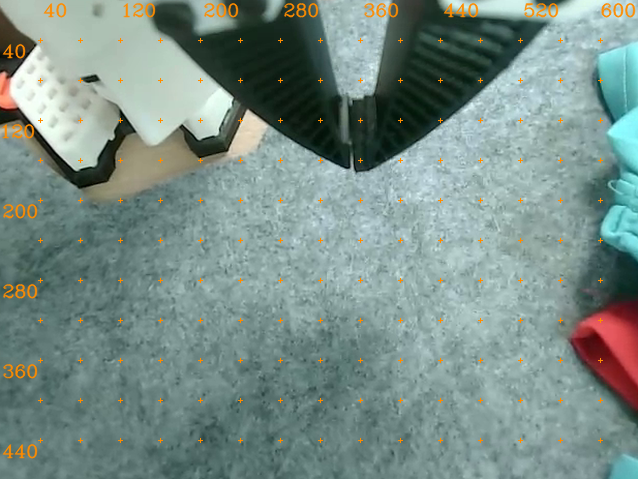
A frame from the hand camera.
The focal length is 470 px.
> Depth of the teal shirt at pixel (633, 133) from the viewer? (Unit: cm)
roughly 16.3cm
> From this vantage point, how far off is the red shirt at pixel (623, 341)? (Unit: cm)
roughly 14.1cm
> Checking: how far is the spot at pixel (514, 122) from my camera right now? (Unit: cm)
roughly 20.0cm
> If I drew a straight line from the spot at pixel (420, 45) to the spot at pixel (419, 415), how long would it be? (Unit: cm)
roughly 11.4cm
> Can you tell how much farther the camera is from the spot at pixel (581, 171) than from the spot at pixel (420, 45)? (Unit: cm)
roughly 10.2cm
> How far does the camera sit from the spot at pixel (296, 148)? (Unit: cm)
roughly 20.0cm
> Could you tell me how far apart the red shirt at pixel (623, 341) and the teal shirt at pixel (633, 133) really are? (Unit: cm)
roughly 7.4cm
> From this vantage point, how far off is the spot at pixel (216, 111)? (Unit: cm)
roughly 20.8cm
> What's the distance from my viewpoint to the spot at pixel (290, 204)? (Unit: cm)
roughly 18.9cm
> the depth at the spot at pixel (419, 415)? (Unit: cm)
roughly 15.1cm
